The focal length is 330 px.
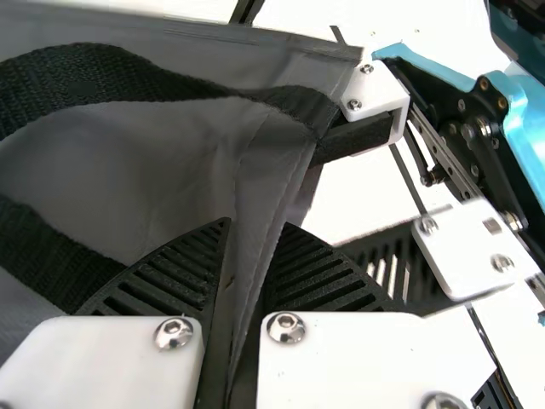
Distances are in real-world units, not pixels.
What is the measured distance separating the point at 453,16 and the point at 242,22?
19.77 inches

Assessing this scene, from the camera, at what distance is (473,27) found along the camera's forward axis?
0.662 metres

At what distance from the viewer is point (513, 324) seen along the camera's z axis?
552 mm

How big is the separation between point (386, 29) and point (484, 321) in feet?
1.771

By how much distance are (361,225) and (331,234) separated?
5.4 centimetres

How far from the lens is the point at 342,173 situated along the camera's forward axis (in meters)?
0.475

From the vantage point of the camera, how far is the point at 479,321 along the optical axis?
518mm

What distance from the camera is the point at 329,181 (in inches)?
18.05

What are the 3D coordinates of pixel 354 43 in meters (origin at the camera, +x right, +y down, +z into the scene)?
(0.142, -0.269, 0.571)

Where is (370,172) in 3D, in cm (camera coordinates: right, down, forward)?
(14.8, -4.0, 50.1)

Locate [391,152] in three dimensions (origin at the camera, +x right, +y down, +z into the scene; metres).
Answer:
(0.191, -0.075, 0.535)

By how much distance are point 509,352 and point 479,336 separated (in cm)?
7.1

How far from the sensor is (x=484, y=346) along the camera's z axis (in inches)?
19.91

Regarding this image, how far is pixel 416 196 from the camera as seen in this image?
0.533m

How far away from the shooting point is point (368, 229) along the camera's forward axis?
0.469 metres

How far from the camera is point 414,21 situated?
0.668 m
